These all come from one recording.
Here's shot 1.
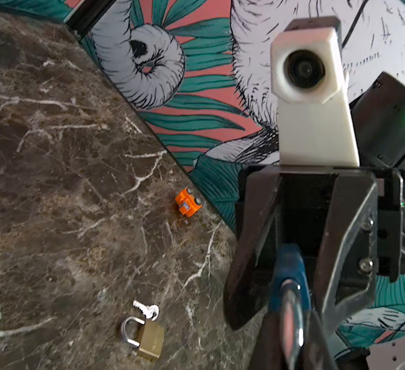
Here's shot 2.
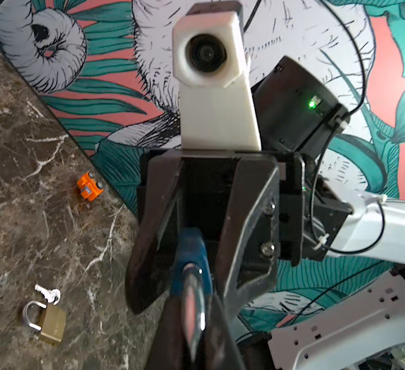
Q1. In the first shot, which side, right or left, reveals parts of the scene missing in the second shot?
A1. left

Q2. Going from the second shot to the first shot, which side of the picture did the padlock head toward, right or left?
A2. right

